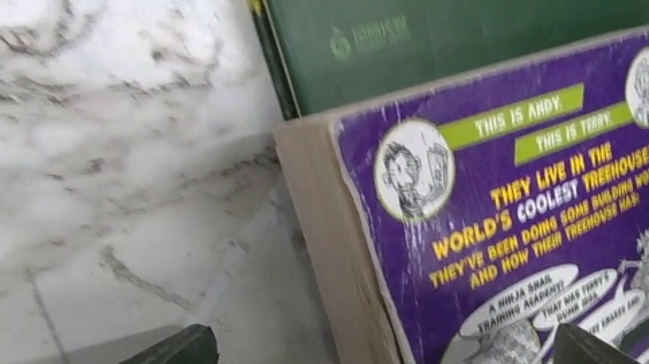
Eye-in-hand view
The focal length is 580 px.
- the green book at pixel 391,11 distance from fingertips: 8.5 centimeters
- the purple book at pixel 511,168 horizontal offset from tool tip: 3.3 centimeters to the right
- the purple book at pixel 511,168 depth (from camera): 15.1 centimeters
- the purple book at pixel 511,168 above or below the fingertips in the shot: above
